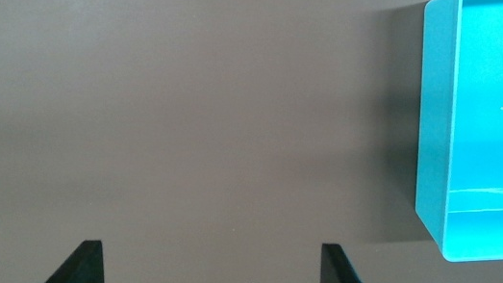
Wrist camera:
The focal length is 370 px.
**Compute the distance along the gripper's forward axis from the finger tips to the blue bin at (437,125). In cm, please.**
About 29.2 centimetres.

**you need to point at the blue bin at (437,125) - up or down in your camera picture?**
Up.

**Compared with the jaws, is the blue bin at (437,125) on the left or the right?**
Right.

